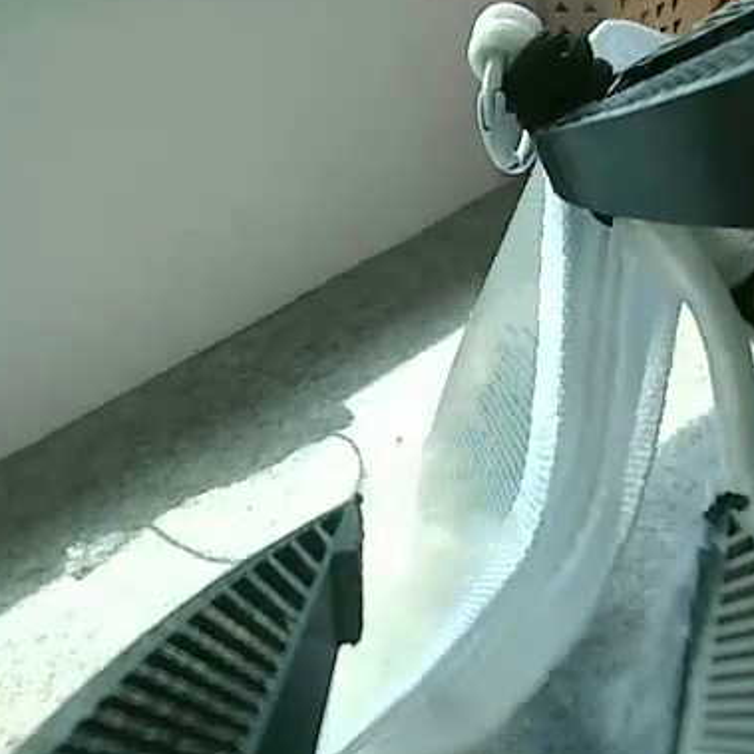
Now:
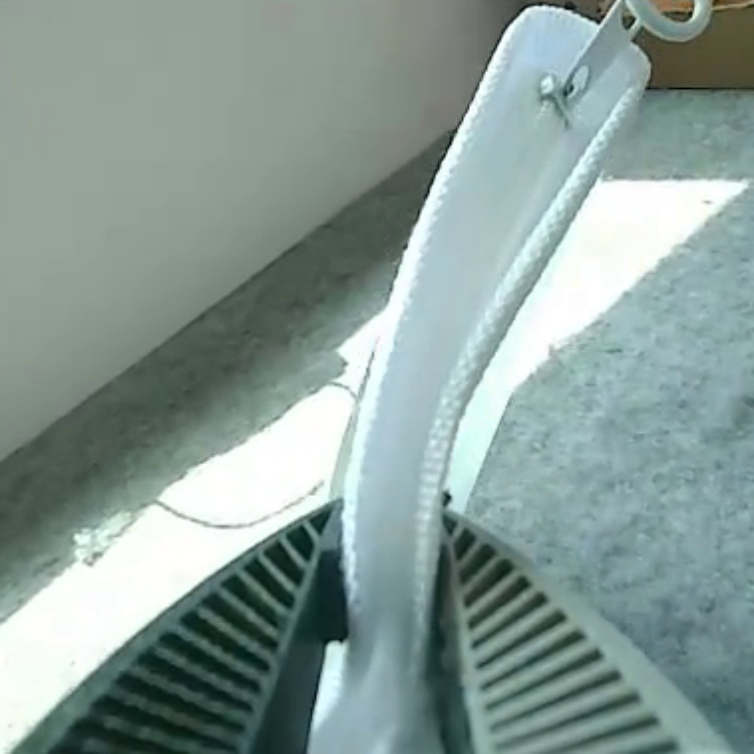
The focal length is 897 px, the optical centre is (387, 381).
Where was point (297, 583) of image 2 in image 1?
on the gripper
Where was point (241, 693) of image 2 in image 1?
on the gripper
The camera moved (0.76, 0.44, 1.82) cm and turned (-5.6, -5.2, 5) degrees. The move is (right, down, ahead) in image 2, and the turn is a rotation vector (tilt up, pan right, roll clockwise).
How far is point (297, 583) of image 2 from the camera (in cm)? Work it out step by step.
Match in image 1: it moves with the camera, so can't triangulate
Depth by eye ≈ 11.5 cm
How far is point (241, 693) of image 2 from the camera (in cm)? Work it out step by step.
Match in image 1: it moves with the camera, so can't triangulate
Depth by eye ≈ 9.4 cm
